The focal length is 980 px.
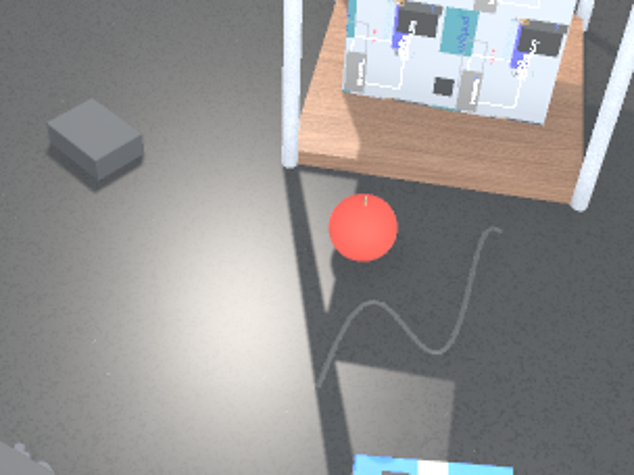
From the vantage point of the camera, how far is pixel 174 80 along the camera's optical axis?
1.092 meters

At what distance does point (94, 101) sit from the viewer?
1019mm

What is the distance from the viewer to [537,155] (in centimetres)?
99.6

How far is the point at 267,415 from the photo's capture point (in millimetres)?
788

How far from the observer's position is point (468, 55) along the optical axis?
3.243 feet

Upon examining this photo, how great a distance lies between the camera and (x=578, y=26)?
1159mm

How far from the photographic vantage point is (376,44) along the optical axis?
39.56 inches

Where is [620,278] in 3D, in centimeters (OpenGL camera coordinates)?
(27.8, -3.8, -90.8)

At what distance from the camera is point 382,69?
3.362ft

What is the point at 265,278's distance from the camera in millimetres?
892
